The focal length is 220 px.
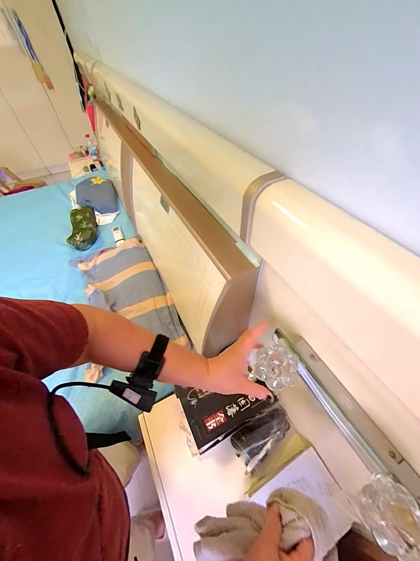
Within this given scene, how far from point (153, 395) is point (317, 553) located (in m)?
0.548

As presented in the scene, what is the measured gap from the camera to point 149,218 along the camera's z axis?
4.588 feet

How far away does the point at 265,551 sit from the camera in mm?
271

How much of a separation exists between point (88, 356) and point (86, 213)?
1.280 metres

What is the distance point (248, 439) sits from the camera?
61.8 cm

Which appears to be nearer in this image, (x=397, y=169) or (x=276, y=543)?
(x=276, y=543)

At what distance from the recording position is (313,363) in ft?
1.320

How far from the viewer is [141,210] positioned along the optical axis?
1.350m

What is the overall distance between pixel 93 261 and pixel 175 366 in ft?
3.060

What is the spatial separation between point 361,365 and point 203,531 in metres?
0.399

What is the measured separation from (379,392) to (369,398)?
0.018 metres

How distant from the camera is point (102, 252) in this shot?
109.8 centimetres

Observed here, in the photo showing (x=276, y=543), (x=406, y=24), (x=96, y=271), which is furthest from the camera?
(x=96, y=271)

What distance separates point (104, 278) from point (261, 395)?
0.883 m

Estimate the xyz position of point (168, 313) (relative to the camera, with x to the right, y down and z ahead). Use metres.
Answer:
(-0.163, 0.127, 0.849)

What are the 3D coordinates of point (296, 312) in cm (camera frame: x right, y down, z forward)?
(17.6, 6.4, 43.7)

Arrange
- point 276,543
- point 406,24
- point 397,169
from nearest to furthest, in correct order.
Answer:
point 276,543 → point 406,24 → point 397,169

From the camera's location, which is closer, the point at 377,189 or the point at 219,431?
the point at 377,189

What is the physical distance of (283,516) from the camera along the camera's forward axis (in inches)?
11.72

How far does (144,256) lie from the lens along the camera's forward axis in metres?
1.069

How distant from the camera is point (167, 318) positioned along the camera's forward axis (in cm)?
83.6

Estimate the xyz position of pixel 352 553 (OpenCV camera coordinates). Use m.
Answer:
(0.369, 0.706, 0.561)

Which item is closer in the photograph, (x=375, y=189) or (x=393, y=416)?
(x=393, y=416)
